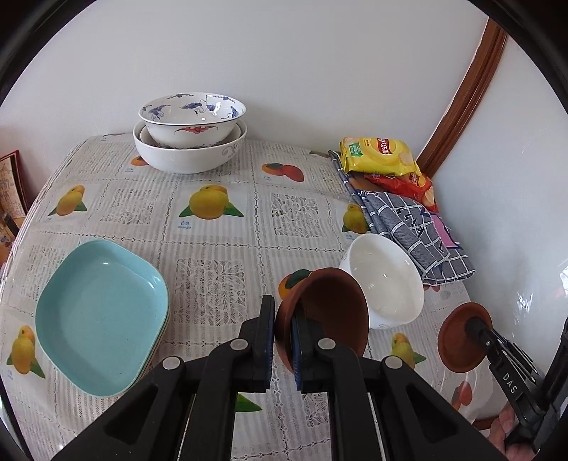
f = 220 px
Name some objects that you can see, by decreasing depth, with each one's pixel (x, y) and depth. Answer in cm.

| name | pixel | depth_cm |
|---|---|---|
| red snack bag | [419, 188] | 43.1 |
| yellow chip bag | [383, 156] | 40.9 |
| white bowl | [188, 120] | 34.6 |
| blue plaid cloth | [439, 259] | 34.3 |
| white bowl | [391, 285] | 27.3 |
| white bowl | [187, 161] | 27.0 |

